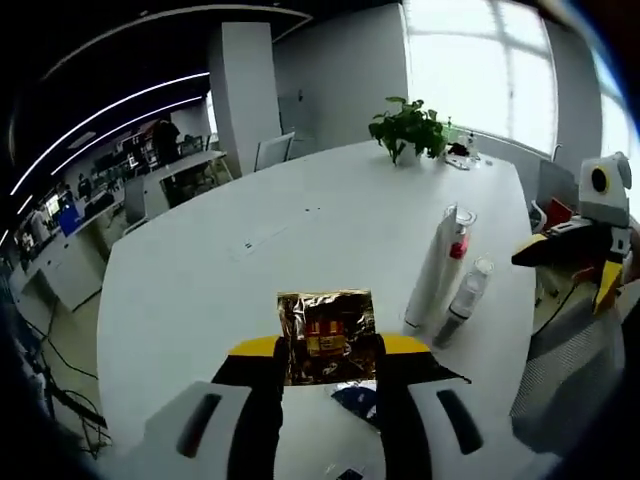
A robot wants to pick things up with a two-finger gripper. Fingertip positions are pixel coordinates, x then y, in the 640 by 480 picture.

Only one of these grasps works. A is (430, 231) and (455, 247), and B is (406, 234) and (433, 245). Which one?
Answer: A

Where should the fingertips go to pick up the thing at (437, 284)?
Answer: [[428, 231], [457, 250]]

